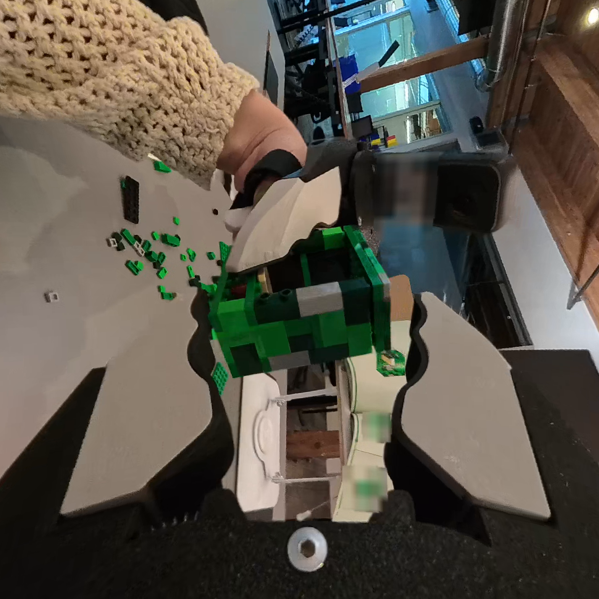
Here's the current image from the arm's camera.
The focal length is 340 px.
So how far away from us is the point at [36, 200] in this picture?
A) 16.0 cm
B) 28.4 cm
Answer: B
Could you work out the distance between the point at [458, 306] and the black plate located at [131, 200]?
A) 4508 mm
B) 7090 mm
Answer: A
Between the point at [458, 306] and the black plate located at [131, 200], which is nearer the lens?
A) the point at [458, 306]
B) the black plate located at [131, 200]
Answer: B
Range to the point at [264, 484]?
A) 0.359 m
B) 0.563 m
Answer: B
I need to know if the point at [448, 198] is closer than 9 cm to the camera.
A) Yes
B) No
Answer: B
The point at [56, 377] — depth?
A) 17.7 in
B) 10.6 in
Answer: B
